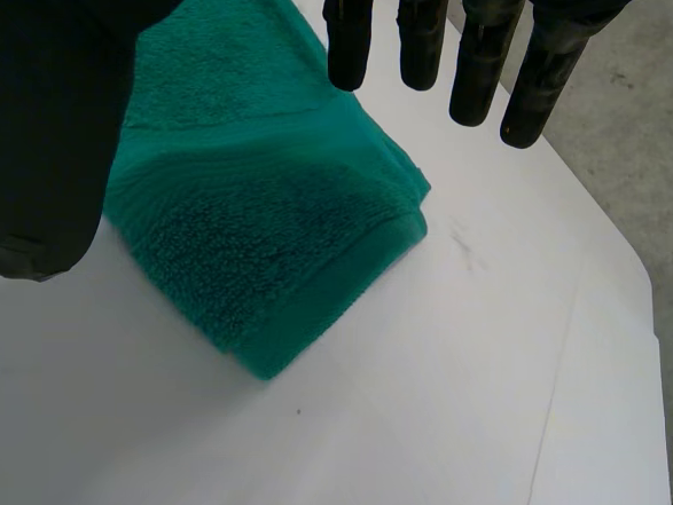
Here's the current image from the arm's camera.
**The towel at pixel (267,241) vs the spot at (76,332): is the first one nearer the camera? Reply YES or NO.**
NO

